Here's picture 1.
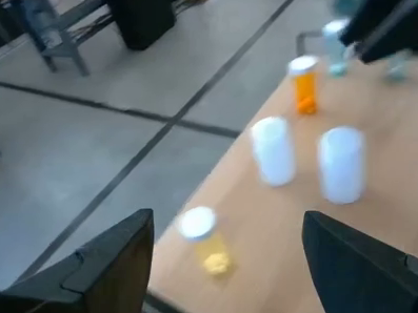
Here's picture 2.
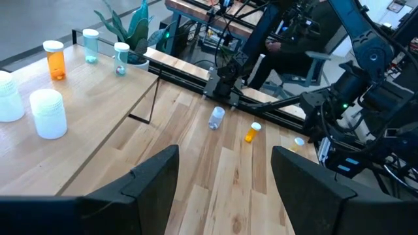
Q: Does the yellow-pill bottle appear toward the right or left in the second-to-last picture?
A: right
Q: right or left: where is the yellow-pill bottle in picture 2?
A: left
